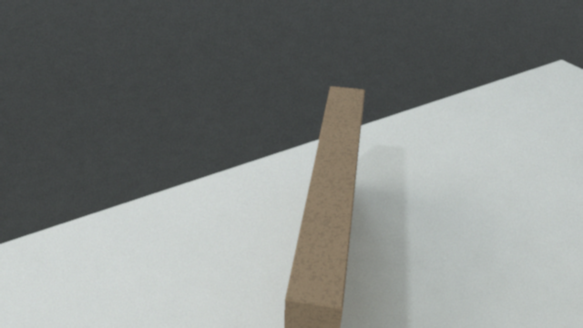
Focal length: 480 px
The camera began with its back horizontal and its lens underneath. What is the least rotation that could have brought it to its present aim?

51 deg

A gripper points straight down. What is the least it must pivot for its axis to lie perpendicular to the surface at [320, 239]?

0 deg

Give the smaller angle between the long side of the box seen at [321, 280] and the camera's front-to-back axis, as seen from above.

9 deg

